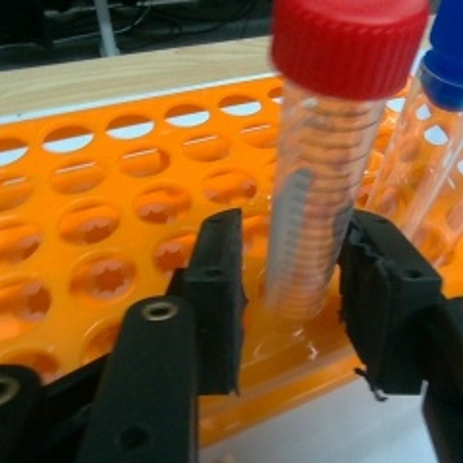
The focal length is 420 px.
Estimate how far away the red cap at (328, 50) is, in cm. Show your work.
True size ≈ 1.7 cm
Opposite edges: (272, 50), (415, 50)
Apparent size = 415 − 272 = 143 px
Depth = focal length × true size / apparent size = 420 × 1.7 / 143 = 5.0 cm
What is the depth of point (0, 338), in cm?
10.2
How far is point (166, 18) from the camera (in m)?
1.81
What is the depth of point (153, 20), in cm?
179.4
